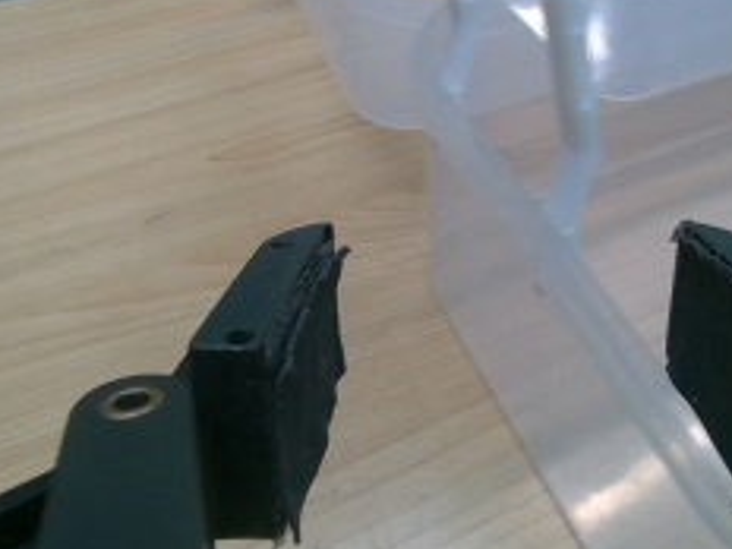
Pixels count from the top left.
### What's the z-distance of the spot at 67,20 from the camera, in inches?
It's 15.4 inches away.

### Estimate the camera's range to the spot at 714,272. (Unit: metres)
Looks like 0.086 metres.

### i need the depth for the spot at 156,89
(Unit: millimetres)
351 millimetres or so.

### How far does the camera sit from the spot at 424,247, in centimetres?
Close to 28.1 centimetres.

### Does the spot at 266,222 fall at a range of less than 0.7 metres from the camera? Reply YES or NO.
YES

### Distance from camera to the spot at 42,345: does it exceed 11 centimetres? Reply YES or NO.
YES

